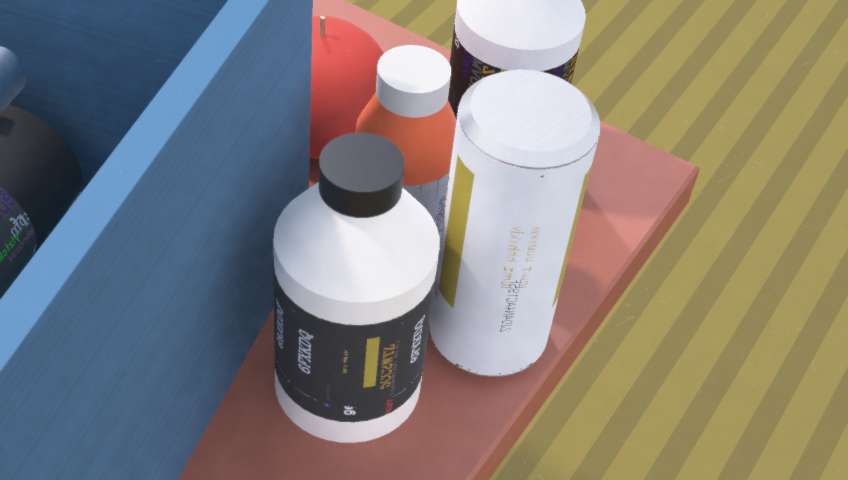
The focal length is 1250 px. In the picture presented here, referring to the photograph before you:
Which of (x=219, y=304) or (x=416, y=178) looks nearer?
(x=219, y=304)

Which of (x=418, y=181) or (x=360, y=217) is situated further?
(x=418, y=181)

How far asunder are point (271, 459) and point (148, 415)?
80mm

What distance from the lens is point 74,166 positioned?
552 millimetres

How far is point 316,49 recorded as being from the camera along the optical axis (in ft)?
1.911

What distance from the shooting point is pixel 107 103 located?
543mm

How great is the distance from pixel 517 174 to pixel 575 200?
3.3 centimetres

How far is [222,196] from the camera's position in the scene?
1.468 ft

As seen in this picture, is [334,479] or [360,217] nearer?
[360,217]

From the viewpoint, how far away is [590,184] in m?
0.629

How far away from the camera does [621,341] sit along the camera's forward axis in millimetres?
1335

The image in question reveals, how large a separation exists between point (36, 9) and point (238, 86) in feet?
0.448

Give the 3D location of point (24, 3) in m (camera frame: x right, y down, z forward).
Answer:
(-0.165, -0.098, 0.516)

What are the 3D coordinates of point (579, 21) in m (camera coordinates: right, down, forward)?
(0.070, -0.099, 0.567)

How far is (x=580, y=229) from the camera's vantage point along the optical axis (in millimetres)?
608

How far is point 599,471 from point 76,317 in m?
0.931

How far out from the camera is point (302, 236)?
0.451 meters
